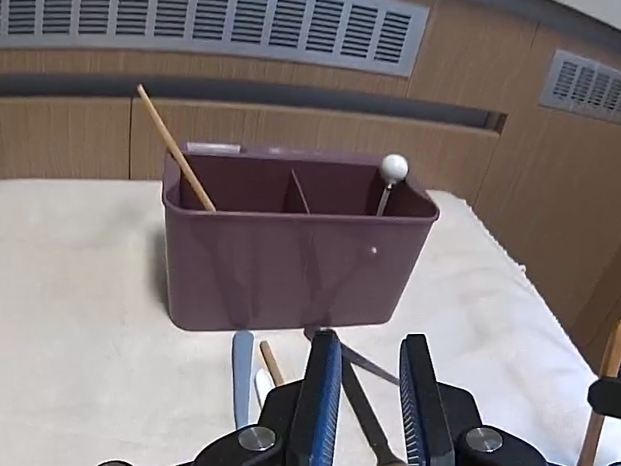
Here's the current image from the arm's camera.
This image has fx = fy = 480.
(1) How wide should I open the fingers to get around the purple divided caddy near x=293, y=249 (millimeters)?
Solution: It's about 175 millimeters across.
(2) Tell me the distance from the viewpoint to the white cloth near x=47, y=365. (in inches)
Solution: 10.0 inches, roughly.
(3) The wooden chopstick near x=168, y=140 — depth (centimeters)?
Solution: Close to 30.9 centimeters.
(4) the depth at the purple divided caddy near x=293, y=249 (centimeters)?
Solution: About 30.3 centimeters from the camera.
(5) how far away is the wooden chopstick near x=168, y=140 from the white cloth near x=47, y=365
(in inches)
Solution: Estimated: 7.0 inches.
